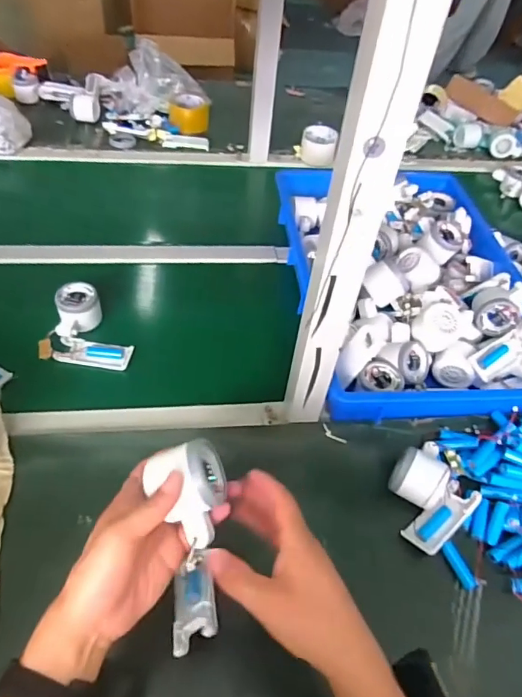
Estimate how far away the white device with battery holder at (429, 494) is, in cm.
55.7
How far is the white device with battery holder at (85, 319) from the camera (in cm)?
69.8
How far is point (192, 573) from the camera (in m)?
0.381
